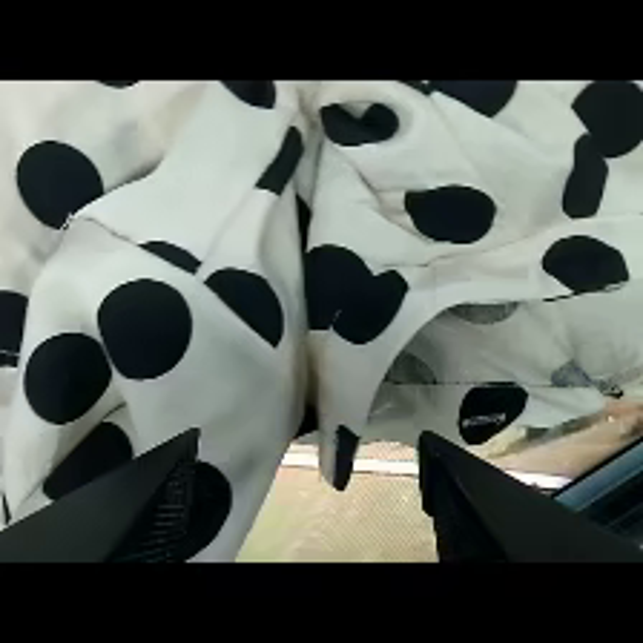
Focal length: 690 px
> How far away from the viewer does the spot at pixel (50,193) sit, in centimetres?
22 centimetres
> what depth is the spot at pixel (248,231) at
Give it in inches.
8 inches
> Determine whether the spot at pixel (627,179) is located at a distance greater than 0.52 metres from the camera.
nope
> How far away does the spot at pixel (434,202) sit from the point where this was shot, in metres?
0.22 metres
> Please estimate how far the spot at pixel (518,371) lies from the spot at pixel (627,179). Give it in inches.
3 inches
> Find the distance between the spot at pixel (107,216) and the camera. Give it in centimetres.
20 centimetres
